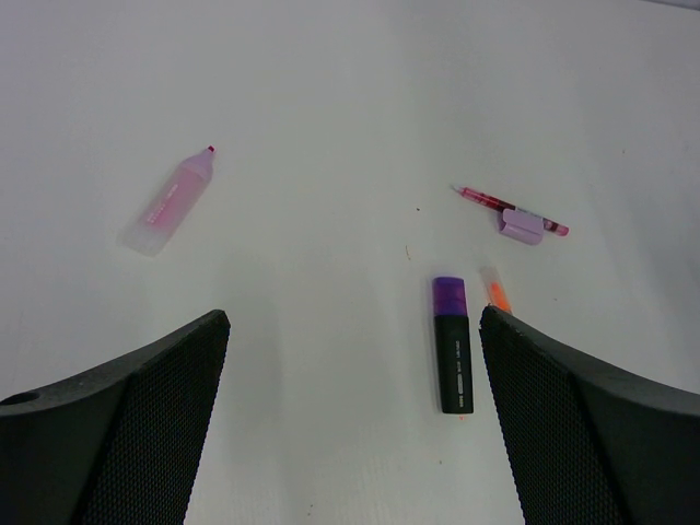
Input: With respect to the gripper, is the pale purple pen cap seen at [522, 226] located on the left or on the right? Answer in a sentence.
Output: To line up with the pale purple pen cap seen at [522, 226], the gripper must shift right.
Input: How far must the jaws travel forward to reach the level of the pale purple pen cap seen at [522, 226]? Answer in a sentence.
Output: The remaining forward travel before the fingers are even with the pale purple pen cap seen at [522, 226] is 19.1 cm.
Input: how far left or right do the fingers have to go to be in line with the thin pink pen seen at [481, 198]
Answer in a sentence.
Output: Measured left/right from the fingertips, the thin pink pen seen at [481, 198] sits 11.9 cm to the right.
Input: From this vantage point, how far off is the thin pink pen seen at [481, 198]? Answer in a sentence.
Output: The thin pink pen seen at [481, 198] has a depth from the camera of 39.9 cm.
Input: How far left or right should I steer the arm to line up with the thin orange pen seen at [497, 291]? Answer in a sentence.
Output: The side-to-side move that centers the gripper on the thin orange pen seen at [497, 291] is 12.2 cm to the right.
